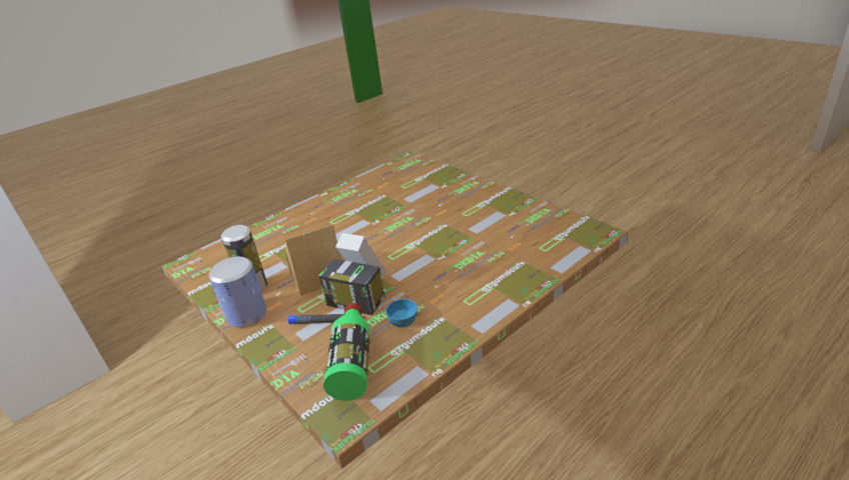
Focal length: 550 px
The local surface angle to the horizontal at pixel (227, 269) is 0 deg.
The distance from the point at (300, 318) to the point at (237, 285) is 122 millimetres.
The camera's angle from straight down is 57 deg.
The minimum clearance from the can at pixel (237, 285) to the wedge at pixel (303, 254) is 66 millimetres.
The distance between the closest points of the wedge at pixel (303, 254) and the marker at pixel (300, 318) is 69 millimetres.
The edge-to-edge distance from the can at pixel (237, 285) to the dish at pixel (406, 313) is 231 millimetres.
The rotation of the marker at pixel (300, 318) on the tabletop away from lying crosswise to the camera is 4 deg.
